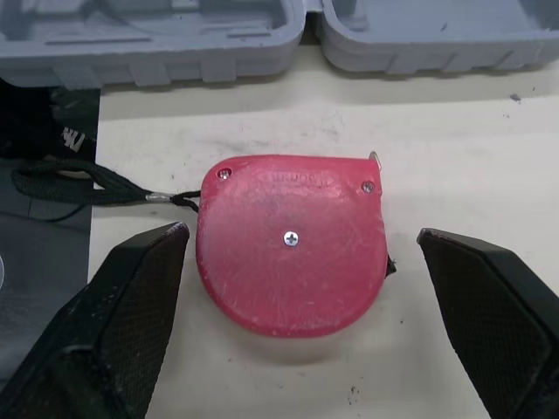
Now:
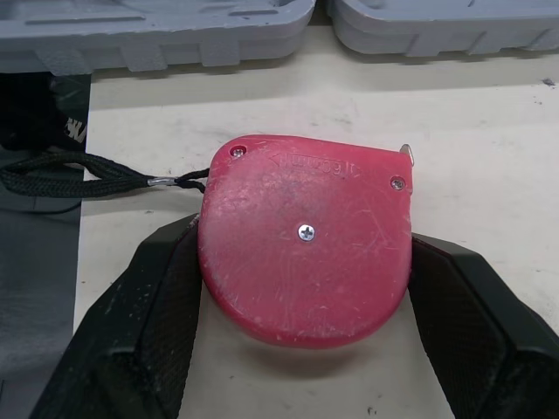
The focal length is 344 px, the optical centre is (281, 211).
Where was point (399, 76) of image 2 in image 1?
[381, 91]
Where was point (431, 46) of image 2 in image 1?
[409, 65]
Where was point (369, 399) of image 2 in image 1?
[354, 379]
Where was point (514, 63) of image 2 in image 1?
[485, 80]
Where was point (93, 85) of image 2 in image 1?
[102, 97]
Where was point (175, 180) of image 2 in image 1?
moved
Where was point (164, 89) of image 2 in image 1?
[168, 102]
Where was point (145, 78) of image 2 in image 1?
[150, 92]
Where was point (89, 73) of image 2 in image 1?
[99, 87]
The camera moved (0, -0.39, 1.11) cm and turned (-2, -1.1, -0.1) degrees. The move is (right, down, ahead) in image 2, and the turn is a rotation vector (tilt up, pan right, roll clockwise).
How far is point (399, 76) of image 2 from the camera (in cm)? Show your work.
Same point in image 1: (381, 91)
Lens distortion: small
Without the rotation = (381, 91) rotated by (2, 1.1, 0.1) degrees = (390, 77)
Parallax in x = 390 - 399 = -9 px, too small to triangulate
Depth by eye ~ 13.0 cm
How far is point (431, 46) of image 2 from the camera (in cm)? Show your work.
Same point in image 1: (409, 65)
Lens distortion: small
Without the rotation = (409, 65) rotated by (2, 1.1, 0.1) degrees = (419, 50)
Parallax in x = 419 - 431 = -12 px
Pixels from centre = 419 - 281 = 138 px
Depth = (focal length * move right - pixels from centre * move ahead) / parallax = (344 * 0 - 138 * 1.11) / (-12) = (0 - 153.18) / (-12) = -153.18 / (-12) = 12.8 cm
